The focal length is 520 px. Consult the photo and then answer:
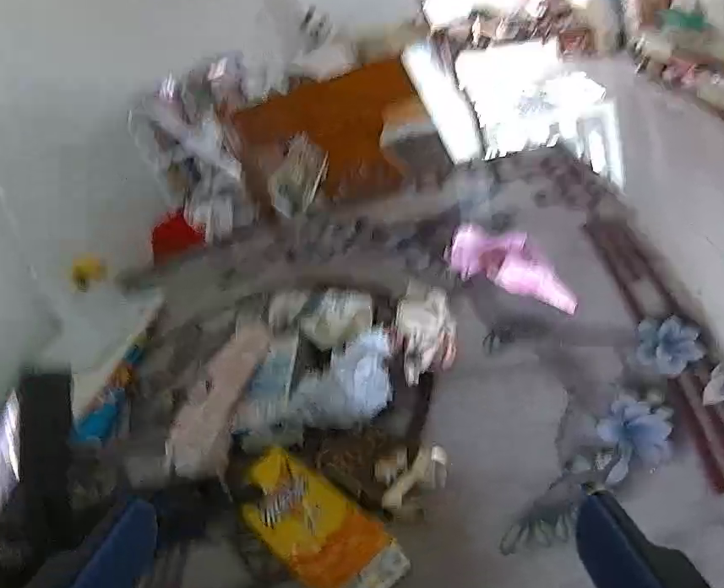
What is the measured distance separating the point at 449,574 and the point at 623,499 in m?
0.117

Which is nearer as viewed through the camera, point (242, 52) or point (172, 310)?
point (172, 310)

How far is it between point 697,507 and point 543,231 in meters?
0.363

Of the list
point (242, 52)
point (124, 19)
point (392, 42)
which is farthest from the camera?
point (392, 42)

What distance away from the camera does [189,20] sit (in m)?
1.662

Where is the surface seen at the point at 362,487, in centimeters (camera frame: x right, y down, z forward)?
(0.0, 12.6, 32.5)

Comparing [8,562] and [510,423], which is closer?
[8,562]

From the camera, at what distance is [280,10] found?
2.887m

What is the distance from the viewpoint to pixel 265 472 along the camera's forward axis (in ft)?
1.166

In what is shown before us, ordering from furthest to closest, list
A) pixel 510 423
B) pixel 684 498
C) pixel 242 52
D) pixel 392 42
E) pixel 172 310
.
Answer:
pixel 392 42 > pixel 242 52 > pixel 172 310 > pixel 510 423 > pixel 684 498

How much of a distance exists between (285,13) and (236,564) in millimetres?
3406

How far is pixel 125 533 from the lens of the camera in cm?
9.5

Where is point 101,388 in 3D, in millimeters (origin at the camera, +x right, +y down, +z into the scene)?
(-316, 108, 568)

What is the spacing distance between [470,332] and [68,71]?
1.093 metres

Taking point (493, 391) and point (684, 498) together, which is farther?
point (493, 391)

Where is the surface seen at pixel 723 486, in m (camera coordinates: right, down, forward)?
(0.223, 0.112, 0.246)

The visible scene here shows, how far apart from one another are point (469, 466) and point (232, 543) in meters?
0.185

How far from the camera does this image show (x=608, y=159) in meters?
2.019

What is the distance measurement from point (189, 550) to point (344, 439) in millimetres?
155

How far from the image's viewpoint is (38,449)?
192 millimetres

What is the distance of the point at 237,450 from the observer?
41.5 cm

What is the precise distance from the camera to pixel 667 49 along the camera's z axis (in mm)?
2738

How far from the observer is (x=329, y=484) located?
329 mm
